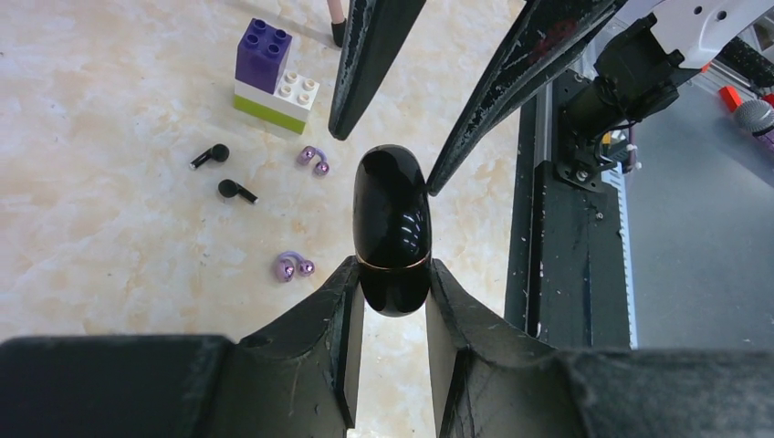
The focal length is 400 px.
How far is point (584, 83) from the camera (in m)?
0.558
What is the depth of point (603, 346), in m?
0.399
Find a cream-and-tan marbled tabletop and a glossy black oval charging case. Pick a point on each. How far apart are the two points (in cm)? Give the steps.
Cream-and-tan marbled tabletop: pixel (109, 255), depth ≈ 27.2 cm
Glossy black oval charging case: pixel (392, 233), depth ≈ 10.8 cm
Gap across the image ≈ 19.9 cm
Depth gap = 27.2 − 10.8 = 16.4 cm
Straight-line distance = √(gap across the image² + depth gap²) = √(19.9² + 16.4²) = 25.8 cm
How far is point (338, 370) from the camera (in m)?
0.083
